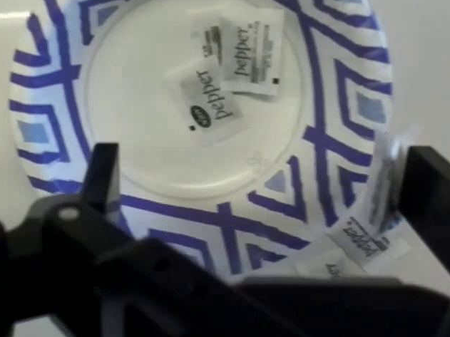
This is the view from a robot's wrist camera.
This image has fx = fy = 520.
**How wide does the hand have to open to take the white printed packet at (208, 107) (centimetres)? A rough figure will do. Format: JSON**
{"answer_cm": 2}

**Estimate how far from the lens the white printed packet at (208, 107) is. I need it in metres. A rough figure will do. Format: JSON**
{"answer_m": 0.24}

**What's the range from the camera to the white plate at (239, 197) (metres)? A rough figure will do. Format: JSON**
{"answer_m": 0.24}

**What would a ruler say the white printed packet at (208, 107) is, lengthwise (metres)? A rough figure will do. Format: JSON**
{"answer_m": 0.04}

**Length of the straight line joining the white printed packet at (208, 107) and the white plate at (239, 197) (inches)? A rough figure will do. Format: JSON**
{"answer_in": 2}

